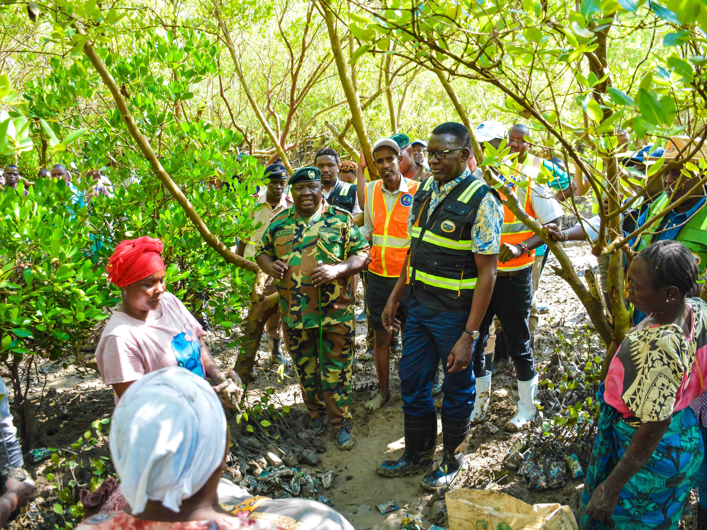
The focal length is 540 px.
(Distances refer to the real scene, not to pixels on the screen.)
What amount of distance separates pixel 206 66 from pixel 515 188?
250cm

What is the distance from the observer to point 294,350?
168 inches

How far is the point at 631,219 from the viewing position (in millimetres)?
3794

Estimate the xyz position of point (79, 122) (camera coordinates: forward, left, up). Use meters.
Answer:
(4.03, 2.03, 1.05)

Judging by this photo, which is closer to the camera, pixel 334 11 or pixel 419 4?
pixel 419 4

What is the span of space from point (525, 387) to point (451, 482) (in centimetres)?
98

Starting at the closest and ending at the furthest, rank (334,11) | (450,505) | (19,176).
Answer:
(450,505) < (334,11) < (19,176)

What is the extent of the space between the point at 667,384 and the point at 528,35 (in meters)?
1.40

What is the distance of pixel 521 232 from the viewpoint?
4.14m

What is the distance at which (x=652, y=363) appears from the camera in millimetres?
2038

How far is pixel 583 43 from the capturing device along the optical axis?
2152 mm

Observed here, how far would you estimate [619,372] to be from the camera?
219 centimetres

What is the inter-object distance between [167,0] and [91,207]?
4961 mm

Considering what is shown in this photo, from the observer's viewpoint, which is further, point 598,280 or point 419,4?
point 598,280

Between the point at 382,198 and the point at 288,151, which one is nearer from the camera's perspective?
the point at 382,198

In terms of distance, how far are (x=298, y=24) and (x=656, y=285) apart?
7.64m

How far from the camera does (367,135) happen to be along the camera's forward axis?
17.9ft

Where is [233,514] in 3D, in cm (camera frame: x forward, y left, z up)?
(144, 32, -66)

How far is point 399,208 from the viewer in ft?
14.5

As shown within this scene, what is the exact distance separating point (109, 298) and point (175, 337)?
911 mm

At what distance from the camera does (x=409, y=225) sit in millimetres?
3792

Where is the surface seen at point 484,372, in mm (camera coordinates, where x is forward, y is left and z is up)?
(4139, -1003, -822)

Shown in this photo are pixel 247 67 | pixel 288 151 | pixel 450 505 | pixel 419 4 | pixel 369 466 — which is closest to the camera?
pixel 419 4
